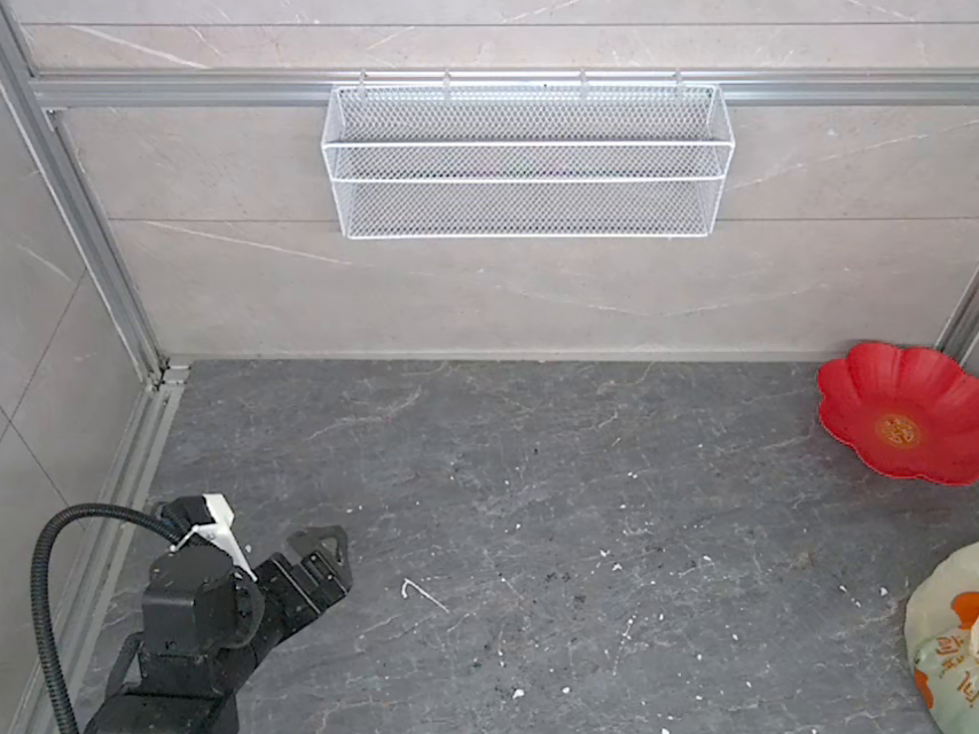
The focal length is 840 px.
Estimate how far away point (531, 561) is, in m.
1.02
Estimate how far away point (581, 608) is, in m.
0.98
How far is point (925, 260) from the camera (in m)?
1.14
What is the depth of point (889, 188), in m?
1.05
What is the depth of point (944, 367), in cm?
117.1
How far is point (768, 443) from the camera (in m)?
1.14
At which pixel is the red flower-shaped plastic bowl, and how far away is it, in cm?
(907, 412), 116.8 cm
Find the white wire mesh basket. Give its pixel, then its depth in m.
(578, 171), 0.957 m
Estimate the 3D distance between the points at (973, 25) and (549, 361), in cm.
64.8
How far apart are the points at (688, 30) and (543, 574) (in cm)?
63.0
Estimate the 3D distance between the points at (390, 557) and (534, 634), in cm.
20.3
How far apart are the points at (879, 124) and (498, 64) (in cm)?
45.9
